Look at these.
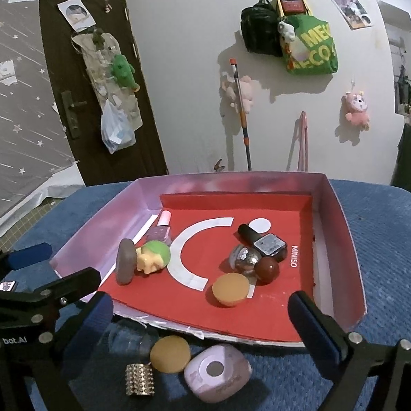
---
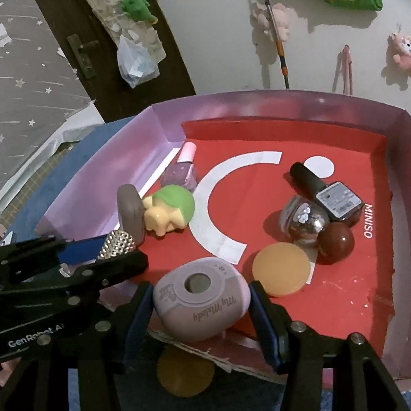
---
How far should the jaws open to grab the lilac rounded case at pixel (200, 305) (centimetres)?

4.8 cm

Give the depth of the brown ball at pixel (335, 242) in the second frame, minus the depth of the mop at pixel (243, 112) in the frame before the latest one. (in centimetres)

-99.5 cm

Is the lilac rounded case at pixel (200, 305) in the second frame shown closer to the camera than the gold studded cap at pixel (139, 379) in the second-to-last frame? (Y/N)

Y

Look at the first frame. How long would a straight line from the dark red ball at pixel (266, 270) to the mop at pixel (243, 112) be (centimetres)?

119.5 cm

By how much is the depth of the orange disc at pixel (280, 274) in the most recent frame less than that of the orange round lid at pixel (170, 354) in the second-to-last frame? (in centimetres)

3.8 cm

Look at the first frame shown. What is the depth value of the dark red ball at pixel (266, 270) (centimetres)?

20.8 cm

